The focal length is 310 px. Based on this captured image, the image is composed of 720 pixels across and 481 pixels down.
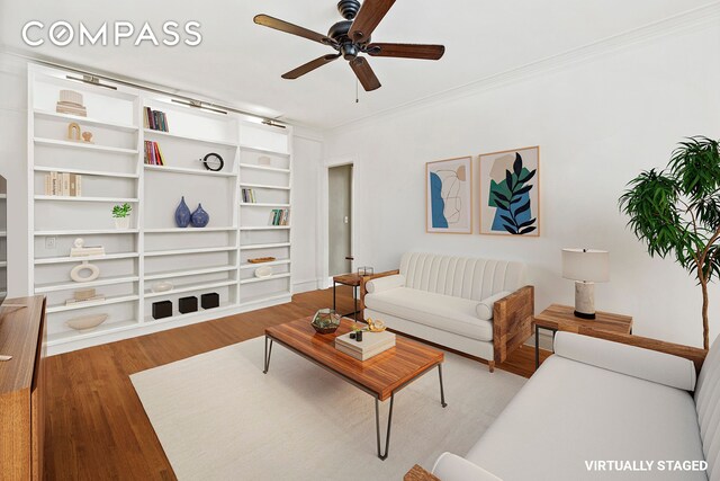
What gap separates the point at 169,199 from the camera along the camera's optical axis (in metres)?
3.94

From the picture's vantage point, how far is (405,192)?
436cm

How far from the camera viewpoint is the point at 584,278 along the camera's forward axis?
238 centimetres

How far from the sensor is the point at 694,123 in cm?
242

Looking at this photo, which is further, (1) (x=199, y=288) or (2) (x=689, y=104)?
(1) (x=199, y=288)

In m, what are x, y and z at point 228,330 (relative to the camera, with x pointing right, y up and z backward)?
(-1.52, -1.04, -3.65)

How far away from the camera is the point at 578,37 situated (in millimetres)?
2660

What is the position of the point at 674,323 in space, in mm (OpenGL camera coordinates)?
(2523, -668, -2525)

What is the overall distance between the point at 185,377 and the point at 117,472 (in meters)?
0.98

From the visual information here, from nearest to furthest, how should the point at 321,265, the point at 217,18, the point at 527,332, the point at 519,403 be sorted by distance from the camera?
1. the point at 519,403
2. the point at 217,18
3. the point at 527,332
4. the point at 321,265

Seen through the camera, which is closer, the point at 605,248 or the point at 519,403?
the point at 519,403

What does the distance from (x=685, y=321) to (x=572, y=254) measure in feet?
3.49

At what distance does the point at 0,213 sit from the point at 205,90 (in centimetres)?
248

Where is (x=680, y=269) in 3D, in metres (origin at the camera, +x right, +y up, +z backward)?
(2.52, -0.23, -2.48)

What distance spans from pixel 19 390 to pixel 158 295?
10.1 feet

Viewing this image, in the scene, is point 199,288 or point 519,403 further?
point 199,288

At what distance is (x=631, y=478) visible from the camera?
1.01 m

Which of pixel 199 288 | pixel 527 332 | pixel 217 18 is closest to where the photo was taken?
pixel 217 18

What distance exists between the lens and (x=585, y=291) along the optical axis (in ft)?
8.10

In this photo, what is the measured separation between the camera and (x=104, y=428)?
1.95 m

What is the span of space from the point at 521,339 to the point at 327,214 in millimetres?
3722

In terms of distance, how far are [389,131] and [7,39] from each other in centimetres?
390

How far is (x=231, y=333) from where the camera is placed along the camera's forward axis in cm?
355
